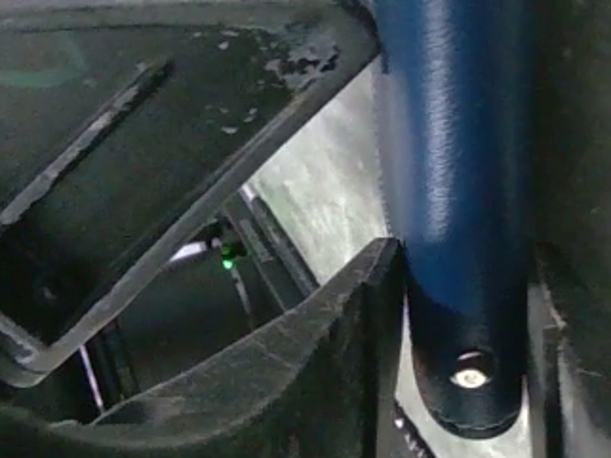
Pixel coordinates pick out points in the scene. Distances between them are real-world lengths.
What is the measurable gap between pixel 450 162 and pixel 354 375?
3.3 centimetres

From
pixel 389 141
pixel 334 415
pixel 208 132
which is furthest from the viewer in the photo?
pixel 208 132

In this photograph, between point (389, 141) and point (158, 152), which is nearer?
point (389, 141)

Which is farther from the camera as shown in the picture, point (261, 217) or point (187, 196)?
point (261, 217)

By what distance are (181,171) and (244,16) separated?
31mm

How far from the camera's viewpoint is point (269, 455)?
0.07 metres

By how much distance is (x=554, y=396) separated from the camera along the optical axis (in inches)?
3.87

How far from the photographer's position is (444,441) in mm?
237

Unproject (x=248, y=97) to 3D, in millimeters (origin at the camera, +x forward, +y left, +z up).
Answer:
(151, 10, 23)

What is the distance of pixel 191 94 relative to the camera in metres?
0.15

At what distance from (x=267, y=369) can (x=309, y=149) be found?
192 mm

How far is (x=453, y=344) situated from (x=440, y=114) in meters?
0.04

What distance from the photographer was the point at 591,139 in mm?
123

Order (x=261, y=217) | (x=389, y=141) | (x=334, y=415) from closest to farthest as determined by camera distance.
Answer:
(x=334, y=415)
(x=389, y=141)
(x=261, y=217)

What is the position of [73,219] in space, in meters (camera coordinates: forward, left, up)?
(0.161, 0.040, 0.002)

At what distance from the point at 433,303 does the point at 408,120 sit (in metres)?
0.03

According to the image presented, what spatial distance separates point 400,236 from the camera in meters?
0.14

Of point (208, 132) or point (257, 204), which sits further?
point (257, 204)

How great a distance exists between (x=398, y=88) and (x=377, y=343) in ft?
0.12

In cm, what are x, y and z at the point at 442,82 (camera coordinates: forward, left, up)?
(11.3, -1.9, 2.0)

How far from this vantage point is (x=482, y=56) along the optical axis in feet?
0.36

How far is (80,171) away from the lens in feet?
0.52

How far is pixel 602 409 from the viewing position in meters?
0.07
